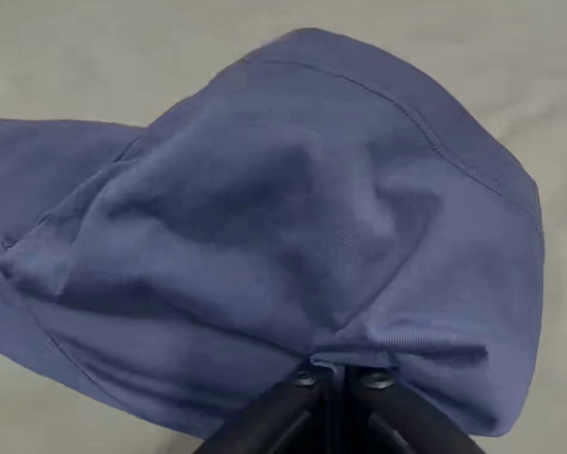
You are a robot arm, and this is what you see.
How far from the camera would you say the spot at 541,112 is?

Approx. 6.8 inches

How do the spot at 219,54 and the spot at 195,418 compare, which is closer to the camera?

The spot at 195,418

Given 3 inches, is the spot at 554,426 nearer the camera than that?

No

